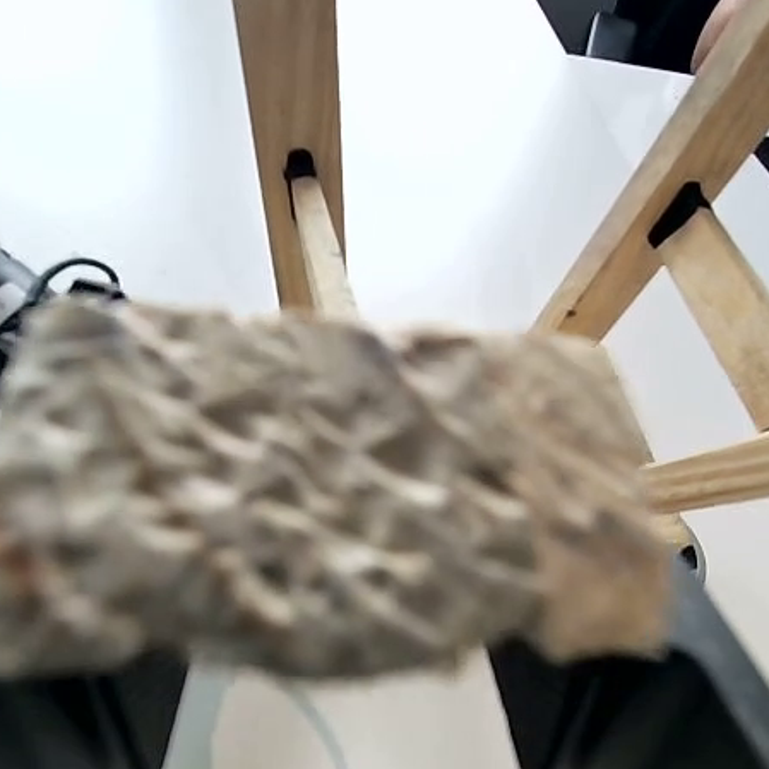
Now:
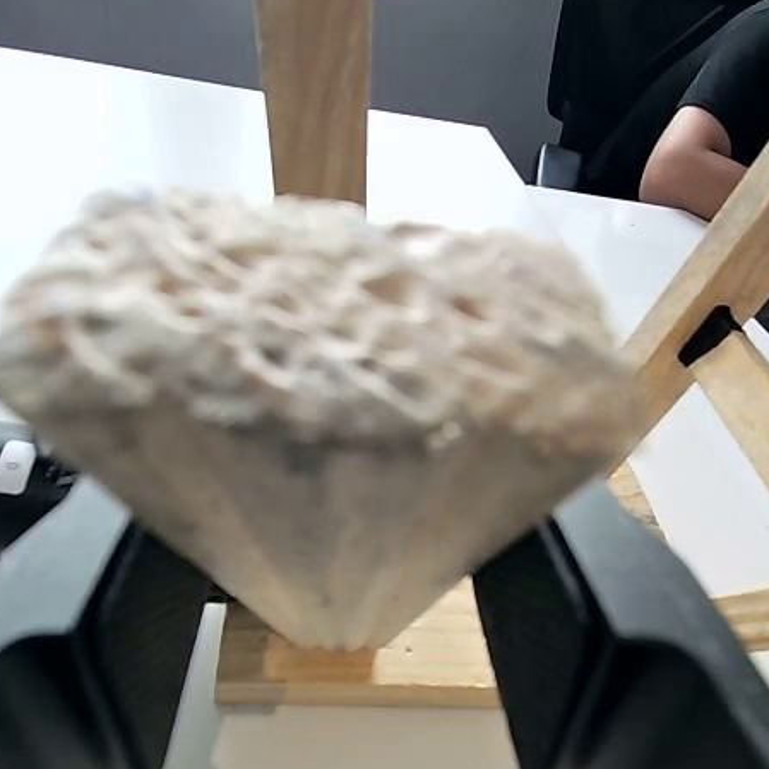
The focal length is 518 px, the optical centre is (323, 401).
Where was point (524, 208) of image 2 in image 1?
[564, 81]
